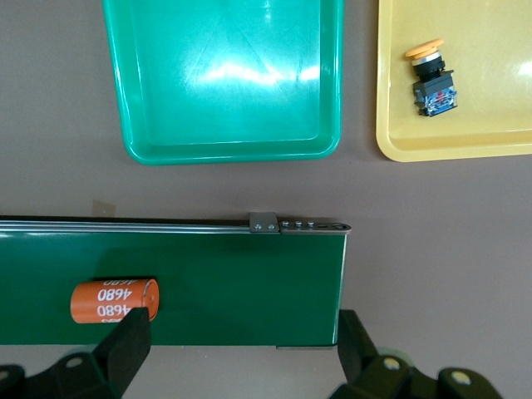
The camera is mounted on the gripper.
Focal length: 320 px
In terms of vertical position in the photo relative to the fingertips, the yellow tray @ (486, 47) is further up.
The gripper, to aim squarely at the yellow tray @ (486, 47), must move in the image up.
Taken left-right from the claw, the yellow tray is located 26.9 cm to the right.
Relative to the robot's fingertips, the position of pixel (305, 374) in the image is lower.
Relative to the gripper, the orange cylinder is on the left.
